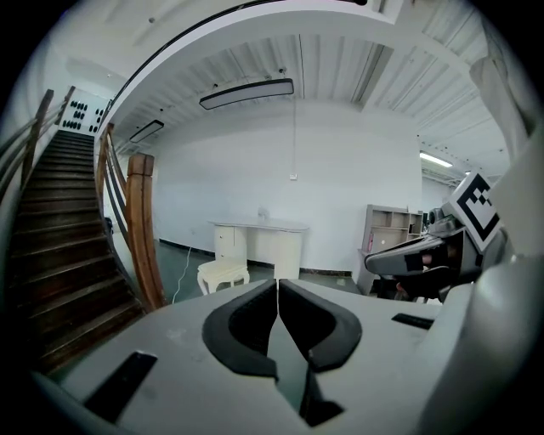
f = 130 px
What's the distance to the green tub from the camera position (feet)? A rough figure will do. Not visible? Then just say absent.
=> absent
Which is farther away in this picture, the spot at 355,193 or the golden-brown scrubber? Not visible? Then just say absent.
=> absent
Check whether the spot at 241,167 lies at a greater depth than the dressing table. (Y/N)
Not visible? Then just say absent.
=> Y.
